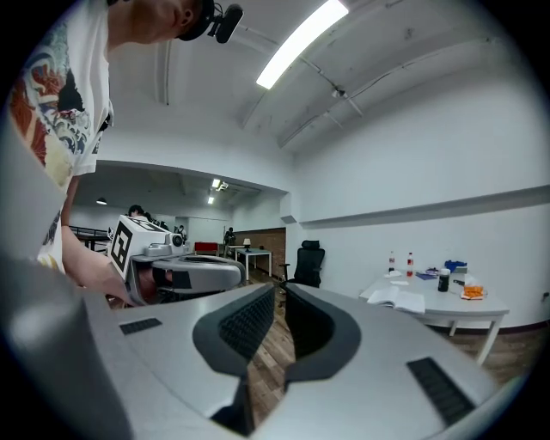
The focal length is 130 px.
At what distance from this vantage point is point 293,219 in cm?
265.8

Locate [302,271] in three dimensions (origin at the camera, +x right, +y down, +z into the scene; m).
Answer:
(0.462, 0.852, 2.183)

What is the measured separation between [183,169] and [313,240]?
2.560 metres

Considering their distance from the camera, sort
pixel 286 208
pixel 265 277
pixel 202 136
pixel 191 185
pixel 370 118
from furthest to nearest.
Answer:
pixel 191 185
pixel 265 277
pixel 286 208
pixel 202 136
pixel 370 118

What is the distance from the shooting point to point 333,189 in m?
1.988

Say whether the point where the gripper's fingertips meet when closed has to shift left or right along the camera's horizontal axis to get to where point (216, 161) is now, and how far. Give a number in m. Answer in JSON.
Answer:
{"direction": "left", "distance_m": 0.969}

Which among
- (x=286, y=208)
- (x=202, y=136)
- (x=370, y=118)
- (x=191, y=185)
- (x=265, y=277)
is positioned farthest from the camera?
(x=191, y=185)

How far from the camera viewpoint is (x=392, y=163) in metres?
1.220

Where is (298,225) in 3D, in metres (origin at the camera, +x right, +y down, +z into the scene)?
(0.474, 0.067, 2.667)

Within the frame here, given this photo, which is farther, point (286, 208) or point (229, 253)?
point (229, 253)

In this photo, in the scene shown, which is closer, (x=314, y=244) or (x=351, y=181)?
(x=351, y=181)

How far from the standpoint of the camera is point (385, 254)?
1374mm

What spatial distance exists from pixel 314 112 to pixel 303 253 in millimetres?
2488

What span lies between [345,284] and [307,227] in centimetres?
128.7

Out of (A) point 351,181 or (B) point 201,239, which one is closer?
(A) point 351,181

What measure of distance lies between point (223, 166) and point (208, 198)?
385.9 centimetres

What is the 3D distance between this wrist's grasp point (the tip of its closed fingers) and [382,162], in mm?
2025

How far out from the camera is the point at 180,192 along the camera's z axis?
4.767 metres

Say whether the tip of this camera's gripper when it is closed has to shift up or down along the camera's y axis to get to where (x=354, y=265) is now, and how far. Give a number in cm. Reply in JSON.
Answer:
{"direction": "down", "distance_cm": 58.5}

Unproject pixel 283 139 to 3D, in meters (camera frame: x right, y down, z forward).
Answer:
(0.164, -1.799, 2.562)

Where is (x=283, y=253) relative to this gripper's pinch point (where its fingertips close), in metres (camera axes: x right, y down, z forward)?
(0.201, 0.738, 3.198)

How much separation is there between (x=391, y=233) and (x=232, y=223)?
18.887 ft

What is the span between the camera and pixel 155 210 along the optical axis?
4.216 metres

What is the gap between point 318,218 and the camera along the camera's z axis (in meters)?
2.227

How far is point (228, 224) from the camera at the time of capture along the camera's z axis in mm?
5786

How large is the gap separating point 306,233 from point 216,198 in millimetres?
4327

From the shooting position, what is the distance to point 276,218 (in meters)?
3.493
